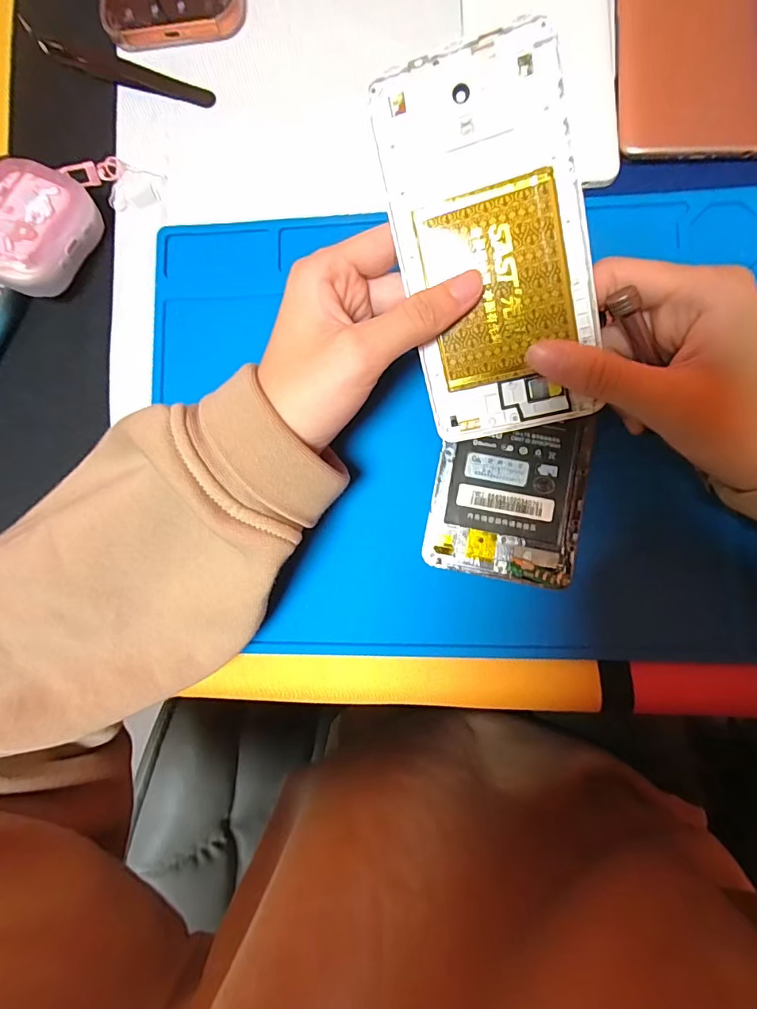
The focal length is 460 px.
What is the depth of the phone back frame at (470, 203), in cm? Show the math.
Edges: (457, 44), (528, 427)
Real span across the view ≈ 15.6 cm
Span in the image = √((528 - 457)² + (427 - 44)²) = 390 px
Depth = focal length × real span / span in the image = 460 × 15.6 / 390 = 18.4 cm
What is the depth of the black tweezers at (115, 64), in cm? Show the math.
Edges: (19, 25), (215, 104)
Real span across the view ≈ 12.1 cm
Span in the image = √((215 - 19)² + (104 - 25)²) = 211 px
Depth = focal length × real span / span in the image = 460 × 12.1 / 211 = 26.4 cm
